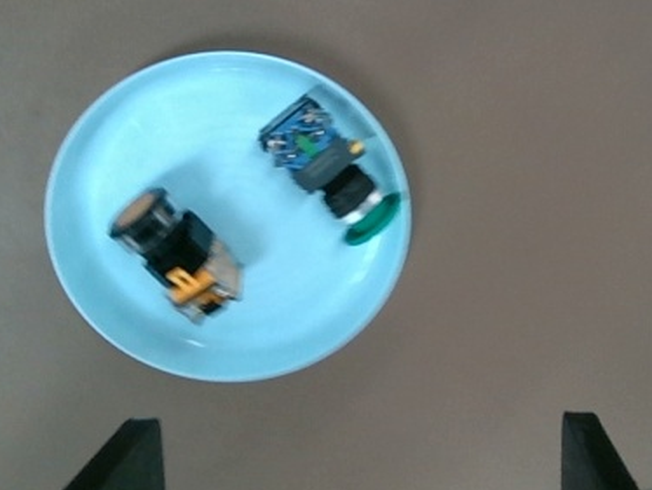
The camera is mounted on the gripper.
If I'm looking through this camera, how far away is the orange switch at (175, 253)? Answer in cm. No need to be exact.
33

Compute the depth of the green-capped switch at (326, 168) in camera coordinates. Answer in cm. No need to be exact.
34

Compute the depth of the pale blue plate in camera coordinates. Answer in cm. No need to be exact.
37

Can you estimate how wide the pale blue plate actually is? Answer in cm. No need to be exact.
19

